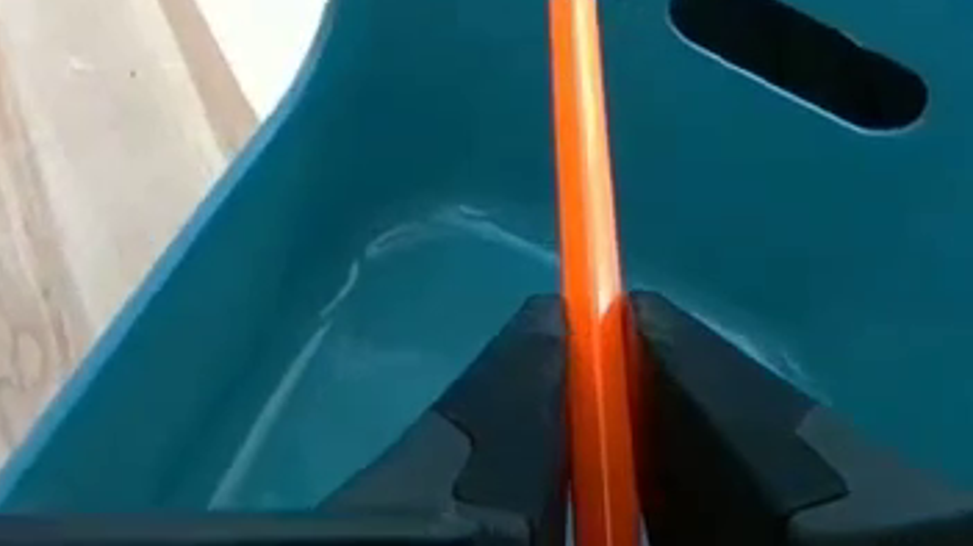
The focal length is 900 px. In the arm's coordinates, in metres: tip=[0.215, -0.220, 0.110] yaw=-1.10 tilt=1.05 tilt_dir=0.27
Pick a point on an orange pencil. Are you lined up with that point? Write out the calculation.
Orange pencil: pixel (577, 170)
Going straight down, the gripper lands at: (590, 334)
Error right in the image: about -0.006 m
Error up in the image: about 0.014 m
Image right, in the arm's axes = (cos(yaw), sin(yaw)) = (cos(-1.10), sin(-1.10)) = (0.454, -0.891)
Image up, in the arm's axes = (-sin(yaw), cos(yaw)) = (0.891, 0.454)
Move = error right * image right + error up * image up = -0.006 * (0.454, -0.891) + 0.014 * (0.891, 0.454) = (0.010, 0.012) m
Target = tip + move = (0.215, -0.220) + (0.010, 0.012) = (0.225, -0.208) m
Distance to move = sqrt(0.010^2 + 0.012^2) = 0.016 m
Lined up (within 0.02 m)? 0.016 < 0.02, so yes
